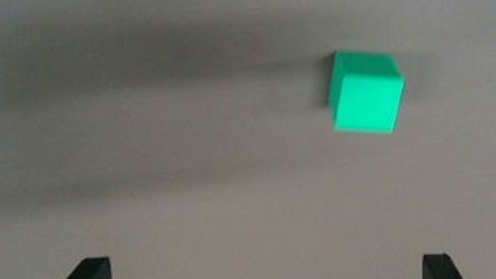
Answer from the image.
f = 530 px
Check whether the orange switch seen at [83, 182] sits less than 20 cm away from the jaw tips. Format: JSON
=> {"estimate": null}
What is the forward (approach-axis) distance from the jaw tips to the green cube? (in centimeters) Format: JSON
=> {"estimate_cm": 14.2}
